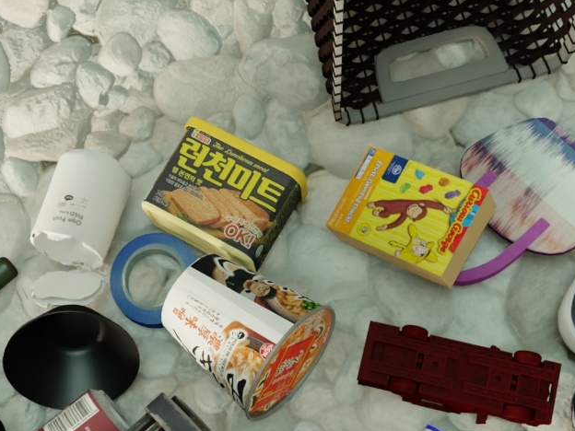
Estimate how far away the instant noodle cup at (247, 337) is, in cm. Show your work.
Opposite edges: (165, 300), (310, 372)
Actual size ~ 14.8 cm
Apparent size = sqrt((310 - 165)**2 + (372 - 300)**2) = 162 px
Focal length ~ 850 px
Distance from the camera = focal length * actual size / apparent size = 850 * 14.8 / 162 = 77.7 cm
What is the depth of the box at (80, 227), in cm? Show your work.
Opposite edges: (91, 150), (46, 306)
Actual size ~ 15.9 cm
Apparent size = sqrt((91 - 46)**2 + (306 - 150)**2) = 162 px
Distance from the camera = focal length * actual size / apparent size = 850 * 15.9 / 162 = 83.4 cm
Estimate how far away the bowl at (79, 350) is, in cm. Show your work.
Opposite edges: (2, 357), (139, 356)
Actual size ~ 12.9 cm
Apparent size = sqrt((139 - 2)**2 + (357 - 356)**2) = 137 px
Distance from the camera = focal length * actual size / apparent size = 850 * 12.9 / 137 = 80.0 cm
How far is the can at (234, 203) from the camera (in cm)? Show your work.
Opposite edges: (165, 164), (283, 227)
Actual size ~ 13.1 cm
Apparent size = sqrt((283 - 165)**2 + (227 - 164)**2) = 134 px
Distance from the camera = focal length * actual size / apparent size = 850 * 13.1 / 134 = 83.1 cm
